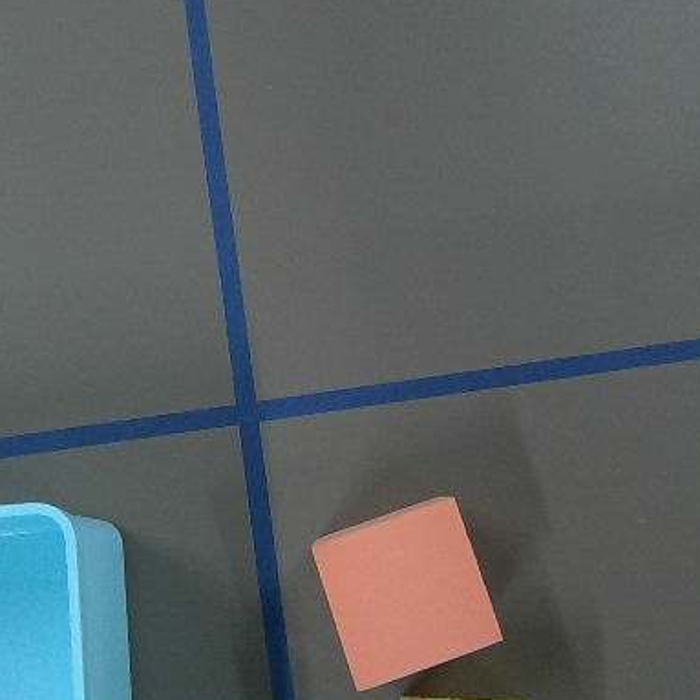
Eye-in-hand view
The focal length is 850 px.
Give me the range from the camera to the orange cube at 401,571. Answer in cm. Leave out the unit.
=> 34.8
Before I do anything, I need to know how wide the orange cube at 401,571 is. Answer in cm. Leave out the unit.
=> 6.2
